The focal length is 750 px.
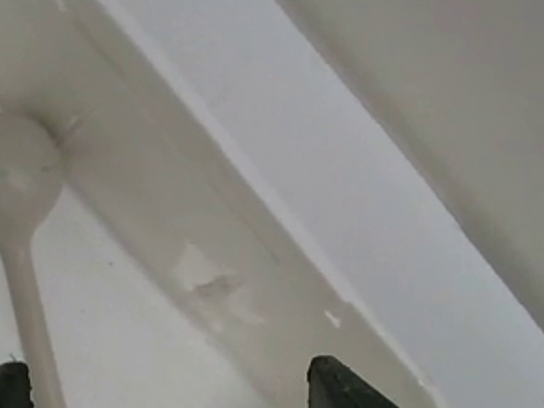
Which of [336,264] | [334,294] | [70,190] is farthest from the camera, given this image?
[336,264]

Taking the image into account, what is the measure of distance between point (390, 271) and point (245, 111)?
0.386 feet

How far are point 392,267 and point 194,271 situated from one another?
0.509 ft

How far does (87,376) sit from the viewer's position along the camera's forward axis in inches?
11.37

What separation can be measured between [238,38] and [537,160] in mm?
170

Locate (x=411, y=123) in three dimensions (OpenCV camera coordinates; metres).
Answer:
(0.078, -0.045, 0.438)

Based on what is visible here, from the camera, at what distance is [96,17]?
0.782 ft

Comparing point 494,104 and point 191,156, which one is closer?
point 191,156

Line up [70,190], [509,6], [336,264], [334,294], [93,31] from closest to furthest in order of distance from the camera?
[93,31] → [334,294] → [70,190] → [509,6] → [336,264]

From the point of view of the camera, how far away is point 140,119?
255 mm

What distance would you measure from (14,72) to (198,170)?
3.33 inches

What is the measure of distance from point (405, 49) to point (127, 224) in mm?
191

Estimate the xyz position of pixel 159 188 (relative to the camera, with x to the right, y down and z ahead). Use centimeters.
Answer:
(-4.1, -0.5, 26.9)

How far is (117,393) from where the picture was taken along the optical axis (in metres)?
0.294

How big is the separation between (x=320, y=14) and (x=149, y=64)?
19.8 centimetres

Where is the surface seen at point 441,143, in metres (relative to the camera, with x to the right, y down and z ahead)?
(0.095, -0.033, 0.437)

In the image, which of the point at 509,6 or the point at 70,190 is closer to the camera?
the point at 70,190

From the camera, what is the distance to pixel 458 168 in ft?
1.451

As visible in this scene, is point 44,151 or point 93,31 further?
point 44,151

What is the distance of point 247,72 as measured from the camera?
15.25 inches

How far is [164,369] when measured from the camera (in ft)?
1.017

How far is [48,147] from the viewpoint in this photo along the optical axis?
11.11 inches

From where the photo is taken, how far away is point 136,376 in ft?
0.990
